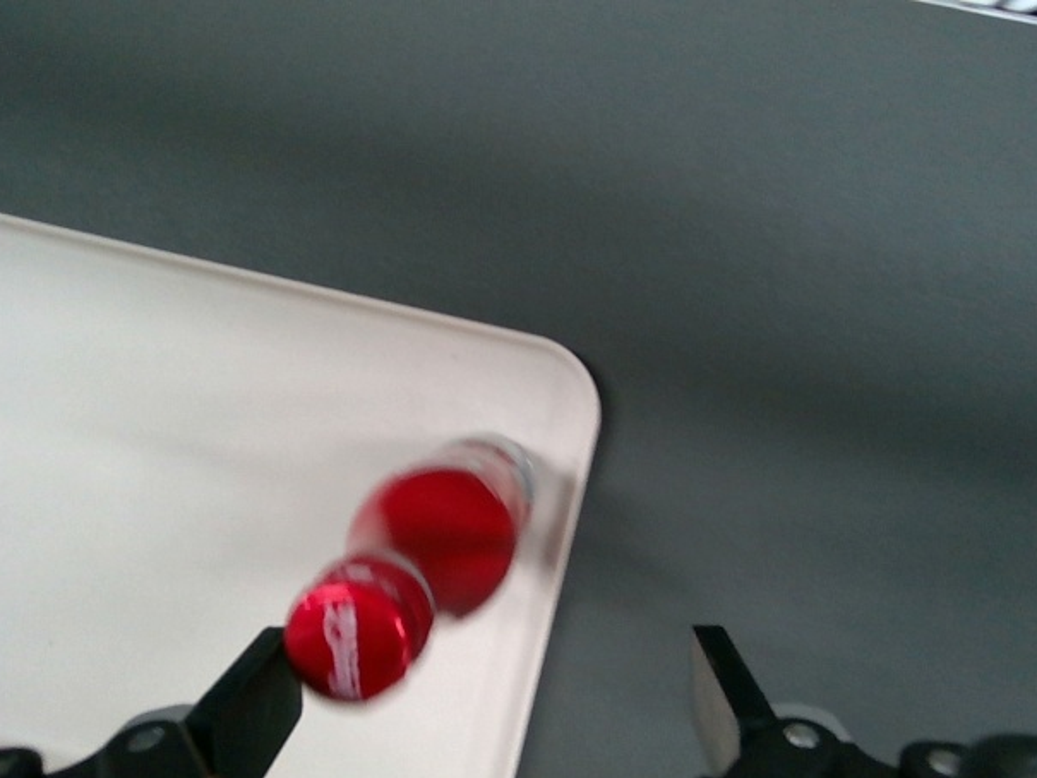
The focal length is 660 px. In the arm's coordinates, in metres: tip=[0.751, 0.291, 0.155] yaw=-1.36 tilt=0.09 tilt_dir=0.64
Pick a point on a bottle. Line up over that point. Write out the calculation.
Bottle: pixel (437, 538)
Going straight down, the gripper lands at: (502, 584)
Error right in the picture ≈ -0.017 m
Error up in the picture ≈ 0.018 m
Picture right, in the arm's axes = (cos(yaw), sin(yaw)) = (cos(-1.36), sin(-1.36)) = (0.209, -0.978)
Picture up, in the arm's axes = (-sin(yaw), cos(yaw)) = (0.978, 0.209)
Move = error right · picture right + error up · picture up = -0.017 · (0.209, -0.978) + 0.018 · (0.978, 0.209) = (0.014, 0.020) m
Goal = tip + move = (0.751, 0.291) + (0.014, 0.020) = (0.765, 0.311) m
Distance to move = √(0.014² + 0.020²) = 0.024 m
Lined up to begin with (within 0.02 m)? 0.024 ≥ 0.02, so no
